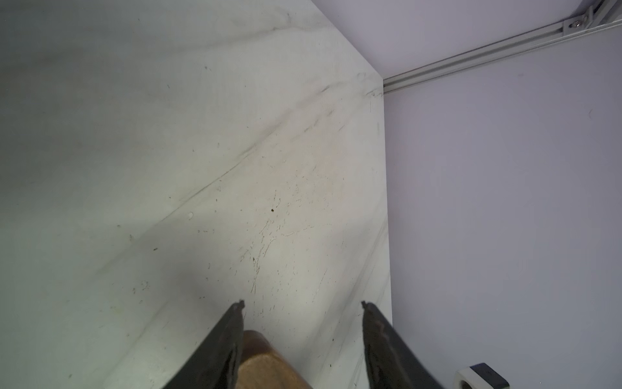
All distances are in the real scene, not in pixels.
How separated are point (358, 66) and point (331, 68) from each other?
0.427 feet

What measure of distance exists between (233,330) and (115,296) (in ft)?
0.40

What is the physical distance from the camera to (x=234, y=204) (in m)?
0.22

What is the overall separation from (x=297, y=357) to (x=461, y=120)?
61.7 cm

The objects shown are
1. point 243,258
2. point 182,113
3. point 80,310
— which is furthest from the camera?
point 243,258

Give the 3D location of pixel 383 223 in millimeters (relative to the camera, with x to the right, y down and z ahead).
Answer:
(204, 79, 575)

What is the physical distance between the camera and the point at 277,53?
270mm

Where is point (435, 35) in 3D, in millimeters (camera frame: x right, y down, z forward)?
(275, -309, 459)

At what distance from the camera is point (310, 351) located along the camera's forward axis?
0.31m

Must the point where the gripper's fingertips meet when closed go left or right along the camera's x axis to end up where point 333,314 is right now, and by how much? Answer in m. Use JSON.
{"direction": "right", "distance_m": 0.046}

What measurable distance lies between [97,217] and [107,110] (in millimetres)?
65

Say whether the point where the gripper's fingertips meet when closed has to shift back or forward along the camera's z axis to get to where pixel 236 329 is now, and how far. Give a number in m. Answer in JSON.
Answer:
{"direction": "back", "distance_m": 0.018}

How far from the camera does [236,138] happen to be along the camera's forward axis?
22.0cm

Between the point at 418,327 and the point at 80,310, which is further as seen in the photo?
the point at 418,327

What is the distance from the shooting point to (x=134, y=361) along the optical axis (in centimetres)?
14.9

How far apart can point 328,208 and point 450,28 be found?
16.96 inches

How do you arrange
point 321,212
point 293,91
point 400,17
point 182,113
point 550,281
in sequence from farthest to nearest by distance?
point 550,281
point 400,17
point 321,212
point 293,91
point 182,113

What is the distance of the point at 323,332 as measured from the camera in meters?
0.34

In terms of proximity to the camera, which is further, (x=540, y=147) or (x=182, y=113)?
(x=540, y=147)

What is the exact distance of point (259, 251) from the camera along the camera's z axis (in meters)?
0.24

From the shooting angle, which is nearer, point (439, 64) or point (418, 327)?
point (439, 64)

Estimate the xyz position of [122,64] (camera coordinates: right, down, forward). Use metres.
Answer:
(-0.125, -0.082, 0.149)

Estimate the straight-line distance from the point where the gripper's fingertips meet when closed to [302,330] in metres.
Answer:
0.24

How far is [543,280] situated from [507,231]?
112 mm

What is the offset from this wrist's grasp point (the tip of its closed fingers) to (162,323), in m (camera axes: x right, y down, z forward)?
(-0.108, 0.042, 0.068)

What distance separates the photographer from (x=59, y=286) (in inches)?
4.86

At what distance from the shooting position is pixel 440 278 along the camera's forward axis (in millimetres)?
598
